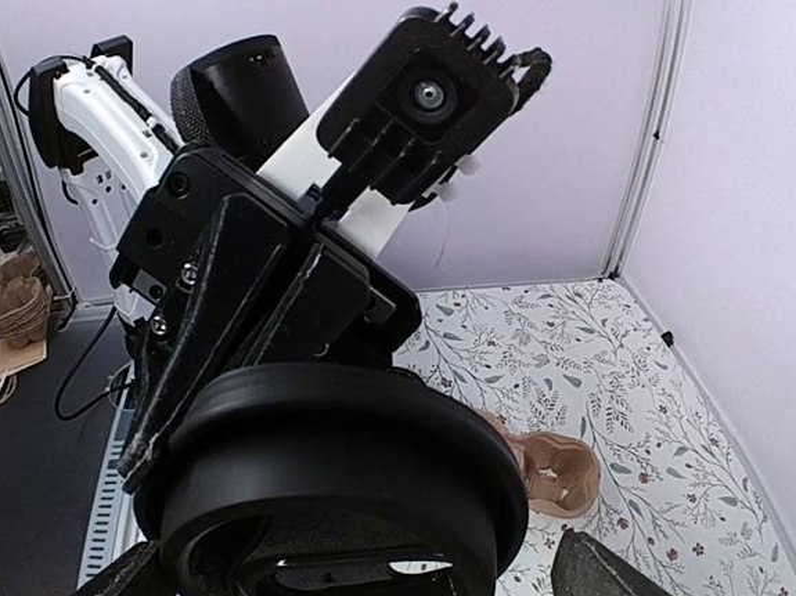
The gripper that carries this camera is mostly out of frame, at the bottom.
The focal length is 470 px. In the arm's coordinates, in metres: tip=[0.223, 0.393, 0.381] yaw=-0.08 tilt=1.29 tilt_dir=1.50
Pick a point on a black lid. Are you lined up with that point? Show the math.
Black lid: pixel (353, 513)
Spot straight below the gripper: (360, 570)
Gap right in the picture ≈ 0.000 m
Gap up in the picture ≈ -0.001 m
Picture right, in the arm's axes = (cos(yaw), sin(yaw)) = (cos(-0.08), sin(-0.08)) = (0.997, -0.080)
Picture up, in the arm's axes = (-sin(yaw), cos(yaw)) = (0.080, 0.997)
Move = gap right * picture right + gap up * picture up = 0.000 * (0.997, -0.080) + (-0.001) * (0.080, 0.997) = (0.000, -0.001) m
Goal = tip + move = (0.223, 0.393) + (0.000, -0.001) = (0.223, 0.392) m
Length of the move = sqrt(0.000^2 + (-0.001)^2) = 0.001 m
Lined up (within 0.02 m)? 0.001 < 0.02, so yes
